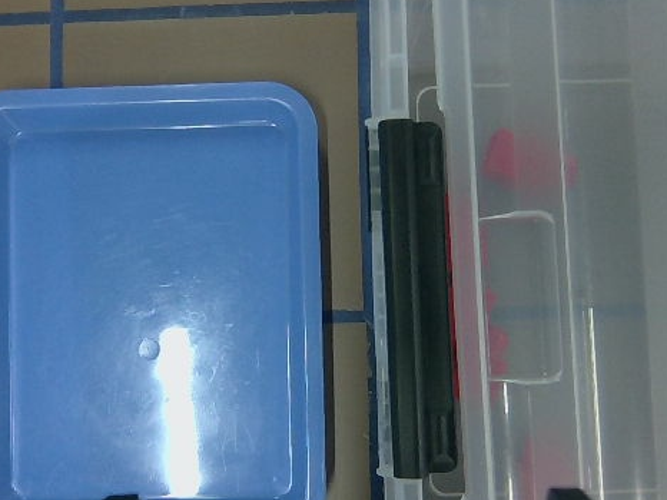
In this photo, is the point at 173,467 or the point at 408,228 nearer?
the point at 408,228

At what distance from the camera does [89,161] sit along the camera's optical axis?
51.0cm

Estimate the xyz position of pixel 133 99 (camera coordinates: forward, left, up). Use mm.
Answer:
(492, 148, 111)

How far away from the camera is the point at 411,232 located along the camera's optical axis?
33.8 centimetres

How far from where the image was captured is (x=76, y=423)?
0.507 meters

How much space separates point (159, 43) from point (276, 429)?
0.311 meters

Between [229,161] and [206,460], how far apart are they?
0.231 meters

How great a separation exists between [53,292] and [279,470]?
8.76 inches

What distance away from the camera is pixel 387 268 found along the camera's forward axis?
1.116ft

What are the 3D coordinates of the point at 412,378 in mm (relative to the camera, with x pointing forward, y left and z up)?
(334, -39, -64)

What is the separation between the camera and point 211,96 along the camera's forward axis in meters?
0.493

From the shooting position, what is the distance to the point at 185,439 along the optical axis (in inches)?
20.03

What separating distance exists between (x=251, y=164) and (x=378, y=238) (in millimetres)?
195

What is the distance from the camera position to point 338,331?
51.3 centimetres

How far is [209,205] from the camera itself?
0.512 metres

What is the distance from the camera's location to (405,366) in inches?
13.18

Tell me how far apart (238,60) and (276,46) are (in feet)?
0.104

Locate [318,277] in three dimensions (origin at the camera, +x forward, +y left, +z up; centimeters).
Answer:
(49.4, 1.1, -2.0)

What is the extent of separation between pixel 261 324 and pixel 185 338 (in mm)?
60

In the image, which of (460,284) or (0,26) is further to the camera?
(0,26)
